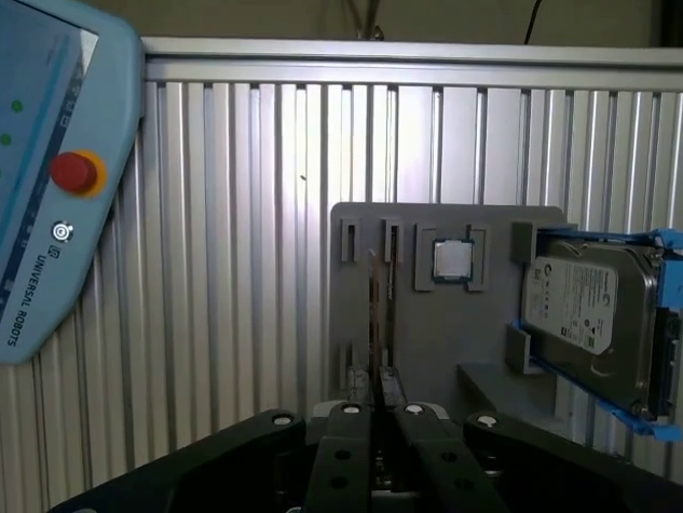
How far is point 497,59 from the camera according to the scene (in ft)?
1.207

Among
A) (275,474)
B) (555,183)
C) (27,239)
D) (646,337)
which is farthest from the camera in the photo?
(555,183)

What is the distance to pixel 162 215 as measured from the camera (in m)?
0.374

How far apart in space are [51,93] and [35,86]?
1.3 cm

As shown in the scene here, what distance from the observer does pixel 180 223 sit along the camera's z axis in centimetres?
37.3

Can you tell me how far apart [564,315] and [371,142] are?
0.683 feet

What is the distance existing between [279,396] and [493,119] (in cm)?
31.4

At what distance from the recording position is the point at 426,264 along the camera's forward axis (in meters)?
0.366

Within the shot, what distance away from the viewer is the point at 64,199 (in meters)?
0.336

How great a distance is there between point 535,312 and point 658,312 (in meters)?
0.119

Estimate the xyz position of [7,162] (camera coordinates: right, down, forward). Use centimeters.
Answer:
(-26.4, -7.4, 33.4)

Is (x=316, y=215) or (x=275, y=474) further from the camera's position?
(x=316, y=215)

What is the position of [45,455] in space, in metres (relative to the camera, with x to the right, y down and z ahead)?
(-0.274, 0.184, 0.388)

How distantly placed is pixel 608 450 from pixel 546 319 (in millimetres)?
183

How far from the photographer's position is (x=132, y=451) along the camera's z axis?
390 mm

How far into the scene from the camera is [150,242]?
0.373 meters

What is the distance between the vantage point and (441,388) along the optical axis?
1.267 ft

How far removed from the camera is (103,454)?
389 mm

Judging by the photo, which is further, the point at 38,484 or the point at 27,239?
the point at 38,484

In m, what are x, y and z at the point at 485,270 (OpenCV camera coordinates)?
(0.124, 0.012, 0.367)

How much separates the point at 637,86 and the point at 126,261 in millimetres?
478

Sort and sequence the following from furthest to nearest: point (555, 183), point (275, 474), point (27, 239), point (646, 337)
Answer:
point (555, 183), point (27, 239), point (646, 337), point (275, 474)
